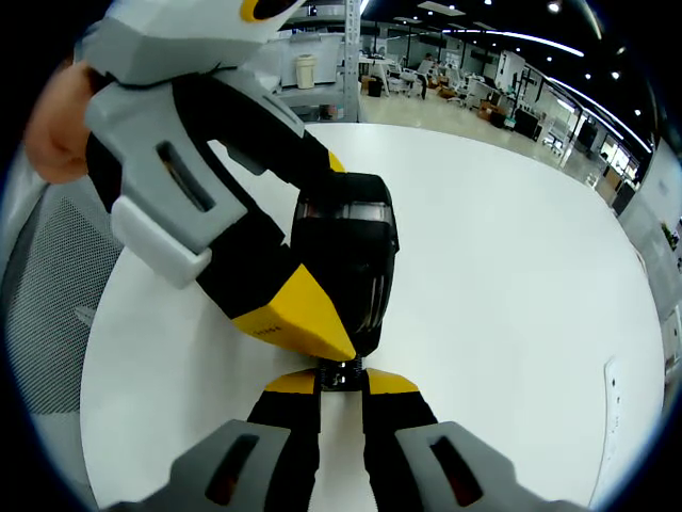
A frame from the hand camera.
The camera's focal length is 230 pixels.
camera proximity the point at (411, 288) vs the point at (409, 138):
the point at (411, 288)
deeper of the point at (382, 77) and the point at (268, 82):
the point at (382, 77)
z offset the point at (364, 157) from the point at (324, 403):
15.5 centimeters
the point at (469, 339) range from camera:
13.4 centimeters
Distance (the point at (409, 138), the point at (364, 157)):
11.6 centimeters
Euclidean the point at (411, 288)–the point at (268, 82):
96.2 centimeters
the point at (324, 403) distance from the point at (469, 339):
10.5 centimeters
